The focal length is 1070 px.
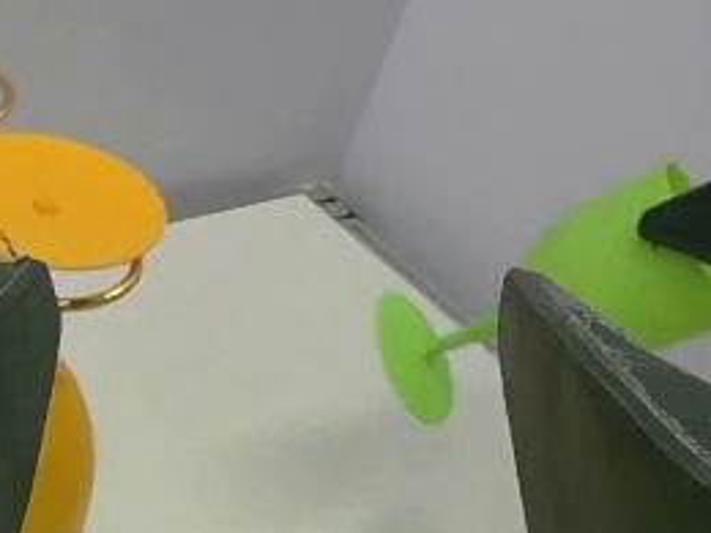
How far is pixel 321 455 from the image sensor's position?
79.7 cm

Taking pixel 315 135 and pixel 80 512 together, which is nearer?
pixel 80 512

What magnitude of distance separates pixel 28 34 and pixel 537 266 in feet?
1.43

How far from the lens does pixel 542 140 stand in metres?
0.98

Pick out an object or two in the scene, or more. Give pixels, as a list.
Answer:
- green glass (624, 277)

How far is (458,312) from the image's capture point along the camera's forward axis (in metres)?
1.06

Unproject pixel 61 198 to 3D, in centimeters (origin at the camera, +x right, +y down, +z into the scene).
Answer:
(-9.2, -2.2, 33.2)

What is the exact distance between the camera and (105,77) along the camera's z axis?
33.14 inches

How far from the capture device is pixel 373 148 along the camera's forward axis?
1127 millimetres

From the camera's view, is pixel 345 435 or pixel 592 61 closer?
pixel 345 435

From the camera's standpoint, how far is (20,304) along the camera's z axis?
13.3 centimetres

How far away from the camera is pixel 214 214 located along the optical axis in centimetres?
101.2

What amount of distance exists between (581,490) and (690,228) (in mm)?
381

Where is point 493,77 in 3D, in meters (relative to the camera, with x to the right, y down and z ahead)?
(0.130, -0.179, 1.007)

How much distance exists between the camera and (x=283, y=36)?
960 mm

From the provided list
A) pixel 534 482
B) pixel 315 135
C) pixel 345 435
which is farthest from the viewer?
pixel 315 135

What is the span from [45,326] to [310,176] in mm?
990

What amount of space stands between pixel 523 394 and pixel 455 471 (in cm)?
71.5
